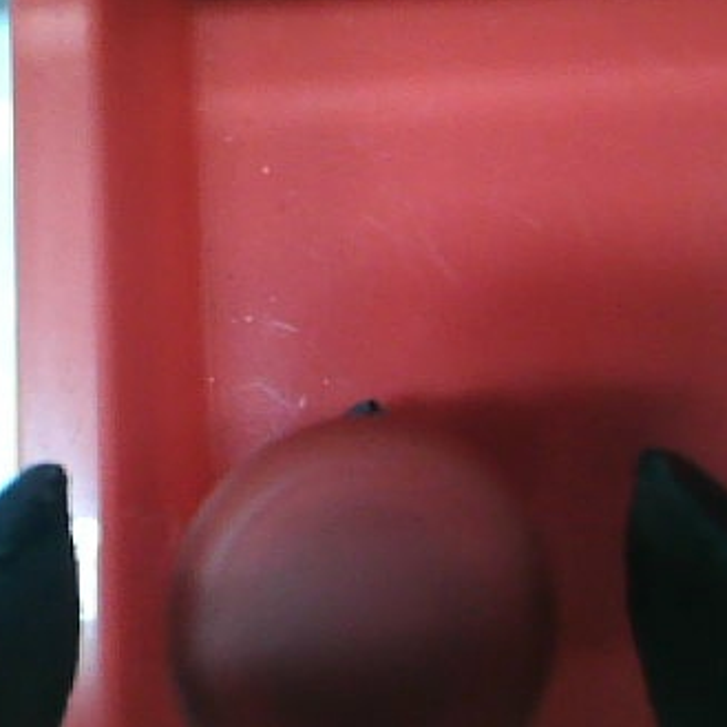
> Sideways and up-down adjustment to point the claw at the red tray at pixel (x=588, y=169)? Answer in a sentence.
In the plane perpendicular to the gripper's axis, the tool must move to align with the red tray at pixel (x=588, y=169) by 0.039 metres to the right and 0.015 metres up.
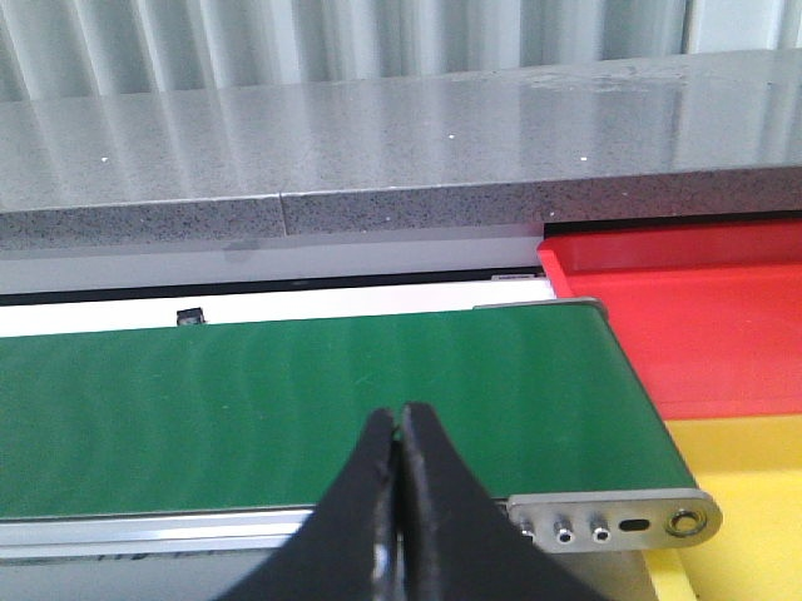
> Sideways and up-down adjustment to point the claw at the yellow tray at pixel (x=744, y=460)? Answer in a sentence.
In the plane perpendicular to the gripper's axis, the tool must move to align with the yellow tray at pixel (x=744, y=460) by 0.180 metres to the right and 0.131 metres down.
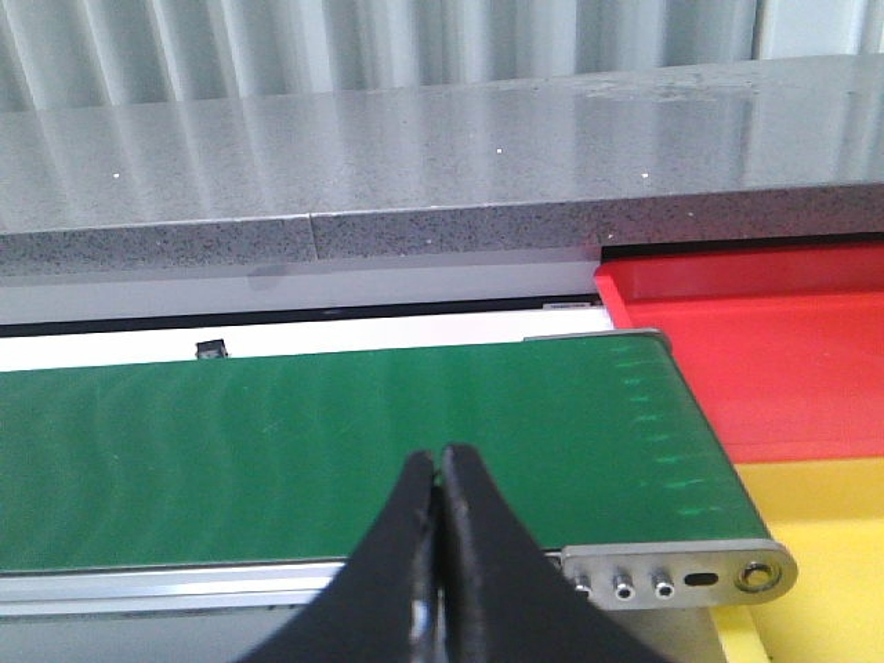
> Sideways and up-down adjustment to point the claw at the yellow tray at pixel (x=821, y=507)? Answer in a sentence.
In the plane perpendicular to the gripper's axis, the tool must move to align with the yellow tray at pixel (x=821, y=507) by 0.180 metres to the right and 0.131 metres down.
